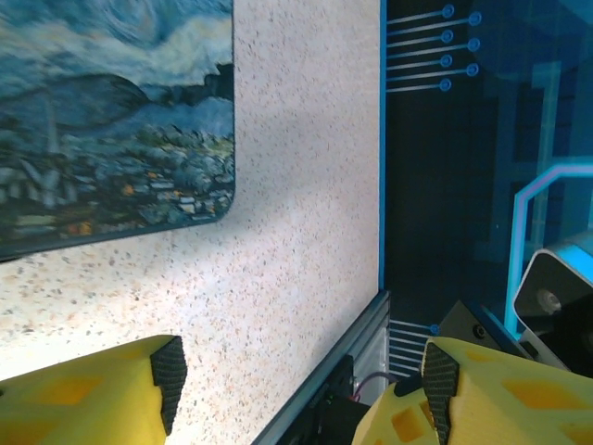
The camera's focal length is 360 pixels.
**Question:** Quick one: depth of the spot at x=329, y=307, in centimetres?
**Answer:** The camera is 44.2 cm from the spot at x=329, y=307.

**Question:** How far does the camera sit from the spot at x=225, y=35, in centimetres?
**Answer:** Depth: 14.2 cm.

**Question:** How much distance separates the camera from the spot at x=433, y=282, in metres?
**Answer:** It's roughly 0.651 m from the lens.

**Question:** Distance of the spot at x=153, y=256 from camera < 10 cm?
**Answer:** no

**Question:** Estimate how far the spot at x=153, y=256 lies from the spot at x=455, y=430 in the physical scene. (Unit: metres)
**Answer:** My estimate is 0.179 m.

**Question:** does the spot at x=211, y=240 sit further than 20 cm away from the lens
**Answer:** yes

